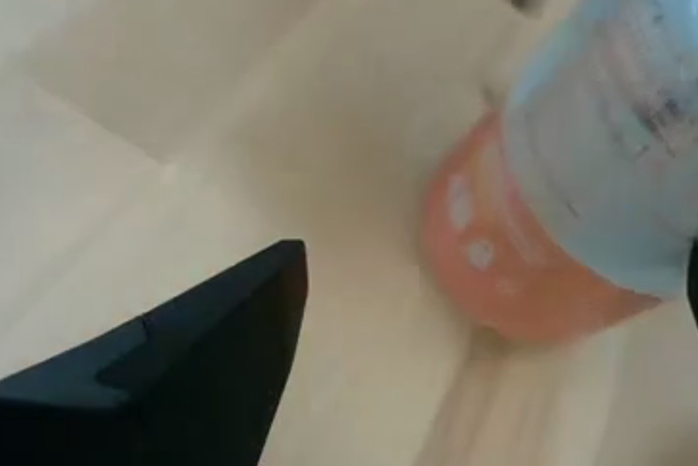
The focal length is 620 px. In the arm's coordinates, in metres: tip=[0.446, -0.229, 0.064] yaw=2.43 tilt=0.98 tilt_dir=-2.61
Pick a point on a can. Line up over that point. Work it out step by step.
Can: at (685, 93)
Where the gripper would land: (365, 356)
Gap right in the image ≈ 0.016 m
Gap up in the image ≈ 0.019 m
Image right, in the arm's axes = (cos(yaw), sin(yaw)) = (cos(2.43), sin(2.43)) = (-0.757, 0.653)
Image up, in the arm's axes = (-sin(yaw), cos(yaw)) = (-0.653, -0.757)
Move = gap right · image right + gap up · image up = 0.016 · (-0.757, 0.653) + 0.019 · (-0.653, -0.757) = (-0.025, -0.004) m
New position = tip + move = (0.446, -0.229) + (-0.025, -0.004) = (0.421, -0.233) m
Distance to move = √((-0.025)² + (-0.004)²) = 0.025 m
Lined up already (within 0.02 m)? 0.025 ≥ 0.02, so no
